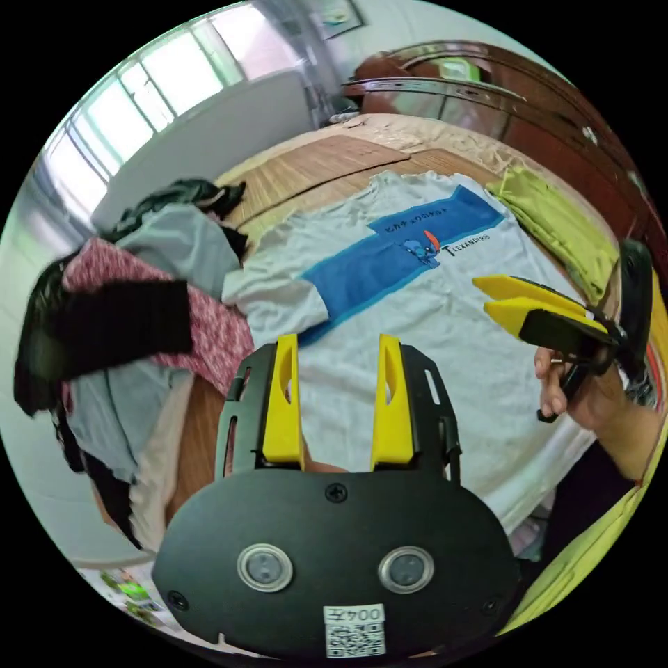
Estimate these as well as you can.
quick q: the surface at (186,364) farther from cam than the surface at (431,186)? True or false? false
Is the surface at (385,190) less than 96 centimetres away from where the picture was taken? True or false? true
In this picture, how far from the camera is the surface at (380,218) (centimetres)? 42.8
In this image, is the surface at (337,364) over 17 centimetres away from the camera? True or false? true
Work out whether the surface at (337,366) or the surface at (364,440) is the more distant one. surface at (337,366)
